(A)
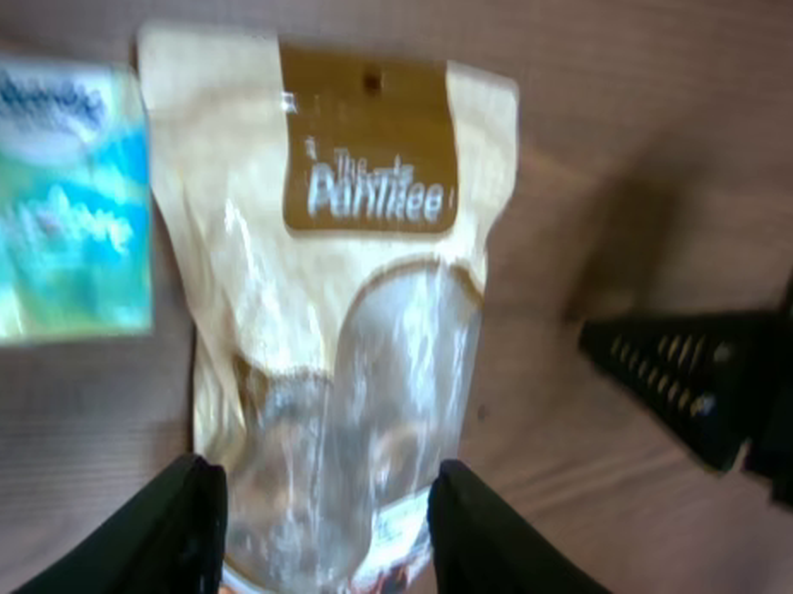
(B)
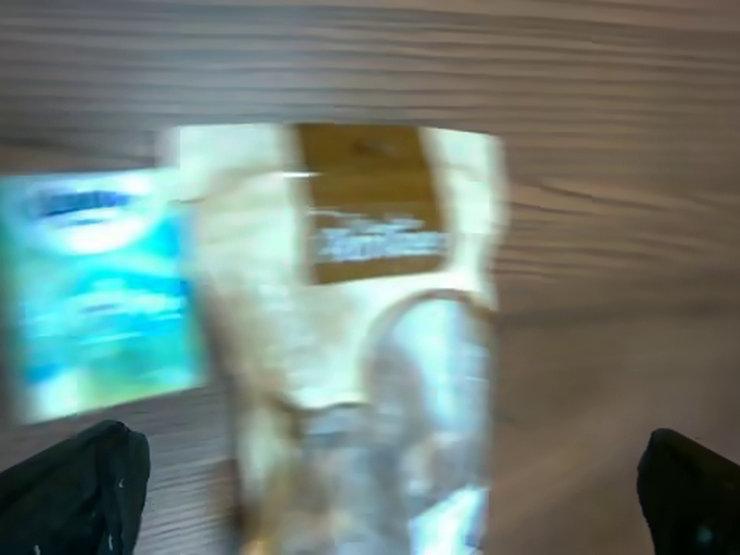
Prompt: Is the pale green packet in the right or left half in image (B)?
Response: left

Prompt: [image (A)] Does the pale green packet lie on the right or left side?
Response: left

